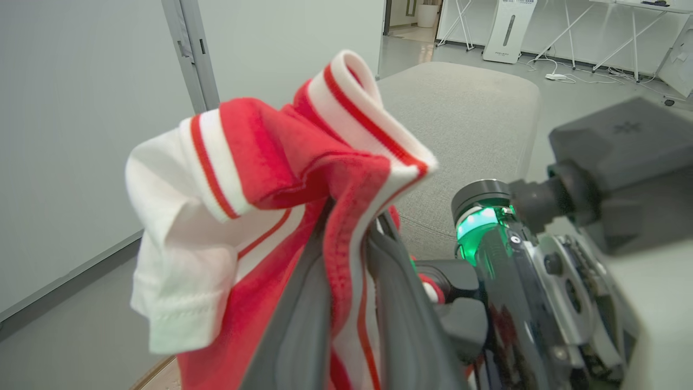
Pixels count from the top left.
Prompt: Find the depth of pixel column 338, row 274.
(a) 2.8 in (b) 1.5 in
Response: a

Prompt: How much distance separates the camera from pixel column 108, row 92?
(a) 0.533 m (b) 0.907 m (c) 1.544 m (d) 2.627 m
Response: a

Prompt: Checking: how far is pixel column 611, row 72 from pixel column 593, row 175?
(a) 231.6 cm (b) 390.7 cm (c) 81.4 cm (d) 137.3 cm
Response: b

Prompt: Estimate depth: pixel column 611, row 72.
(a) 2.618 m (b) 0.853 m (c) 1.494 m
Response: a

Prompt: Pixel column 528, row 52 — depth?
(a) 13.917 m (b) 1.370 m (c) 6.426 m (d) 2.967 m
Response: d

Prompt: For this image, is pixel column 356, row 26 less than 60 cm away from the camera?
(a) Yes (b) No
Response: b

